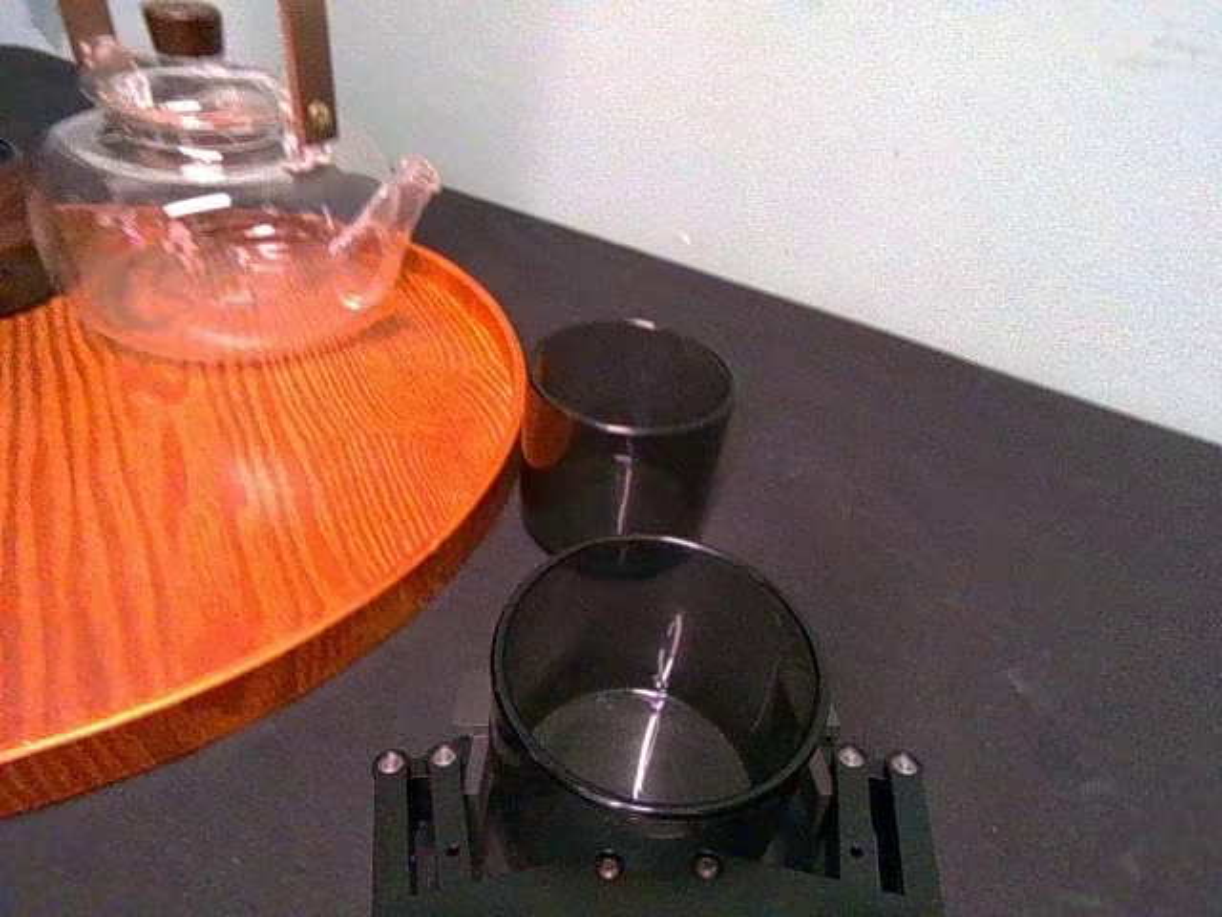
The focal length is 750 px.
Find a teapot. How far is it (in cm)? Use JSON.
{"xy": [210, 224], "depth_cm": 27.5}
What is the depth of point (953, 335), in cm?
39.4
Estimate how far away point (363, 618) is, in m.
0.20
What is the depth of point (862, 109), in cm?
36.5
